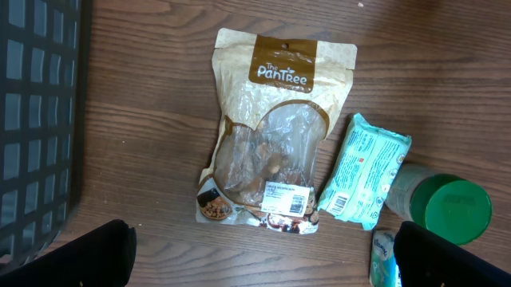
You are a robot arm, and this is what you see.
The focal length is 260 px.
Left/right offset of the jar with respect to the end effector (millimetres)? 171 millimeters to the right
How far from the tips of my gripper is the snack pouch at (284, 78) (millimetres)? 213 millimeters
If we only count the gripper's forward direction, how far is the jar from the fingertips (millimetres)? 124 millimeters
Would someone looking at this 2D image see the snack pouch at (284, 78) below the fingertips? no
